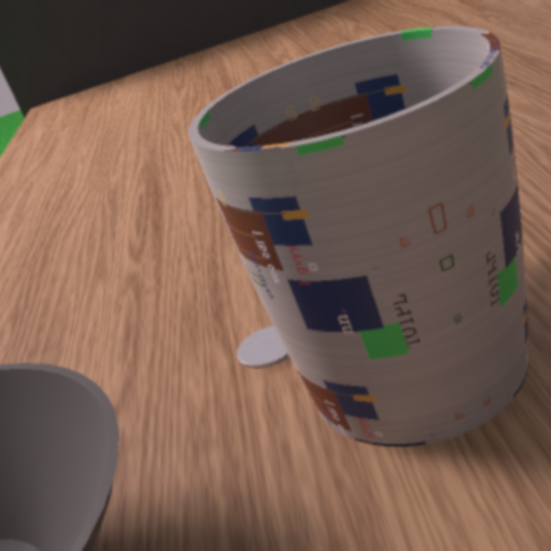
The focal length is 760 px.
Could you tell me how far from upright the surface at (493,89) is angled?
1 deg
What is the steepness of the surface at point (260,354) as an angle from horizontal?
0 deg
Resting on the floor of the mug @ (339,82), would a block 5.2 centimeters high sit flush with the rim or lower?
yes
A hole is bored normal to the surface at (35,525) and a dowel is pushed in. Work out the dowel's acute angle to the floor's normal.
47 deg
